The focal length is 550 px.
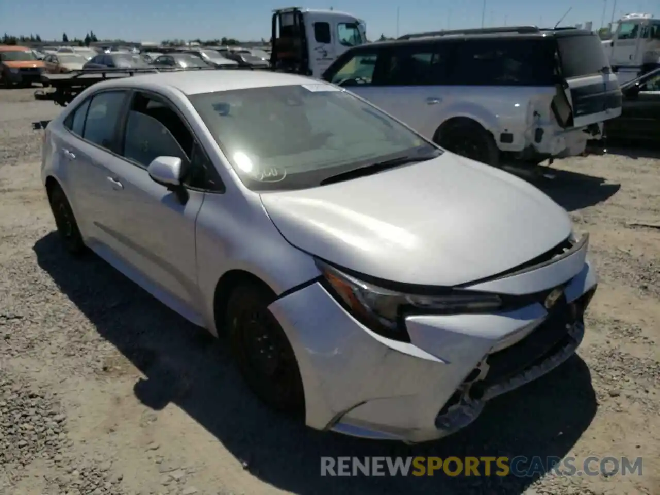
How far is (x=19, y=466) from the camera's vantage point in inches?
103

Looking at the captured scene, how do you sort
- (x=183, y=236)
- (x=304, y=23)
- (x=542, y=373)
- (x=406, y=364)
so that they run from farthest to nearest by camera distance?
(x=304, y=23), (x=183, y=236), (x=542, y=373), (x=406, y=364)

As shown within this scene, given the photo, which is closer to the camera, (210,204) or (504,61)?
(210,204)

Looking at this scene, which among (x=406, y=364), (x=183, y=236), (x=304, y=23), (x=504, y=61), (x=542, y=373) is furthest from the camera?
(x=304, y=23)

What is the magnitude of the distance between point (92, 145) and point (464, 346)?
321 centimetres

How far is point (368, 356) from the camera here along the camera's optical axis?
7.30ft

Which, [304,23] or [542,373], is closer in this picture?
[542,373]

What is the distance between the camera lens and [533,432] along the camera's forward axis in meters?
2.70

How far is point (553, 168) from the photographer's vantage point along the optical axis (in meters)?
8.23

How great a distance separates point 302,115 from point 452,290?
68.4 inches

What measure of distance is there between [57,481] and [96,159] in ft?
7.45

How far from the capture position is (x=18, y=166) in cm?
881

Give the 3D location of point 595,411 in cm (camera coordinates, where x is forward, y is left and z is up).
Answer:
(284, -136, -84)

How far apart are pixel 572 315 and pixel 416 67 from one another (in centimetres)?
549

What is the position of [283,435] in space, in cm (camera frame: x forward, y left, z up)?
(273, 23, -93)

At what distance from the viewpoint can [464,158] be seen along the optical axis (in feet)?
12.2

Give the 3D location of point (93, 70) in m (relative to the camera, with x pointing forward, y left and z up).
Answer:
(12.23, 5.22, 3.91)

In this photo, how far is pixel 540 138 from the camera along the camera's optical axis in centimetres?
628

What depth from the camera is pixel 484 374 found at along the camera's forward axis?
2.31 metres

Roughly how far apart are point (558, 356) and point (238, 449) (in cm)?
161

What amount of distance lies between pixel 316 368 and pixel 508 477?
1.00m

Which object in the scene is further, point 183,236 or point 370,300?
point 183,236

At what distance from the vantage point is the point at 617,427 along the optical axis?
273cm
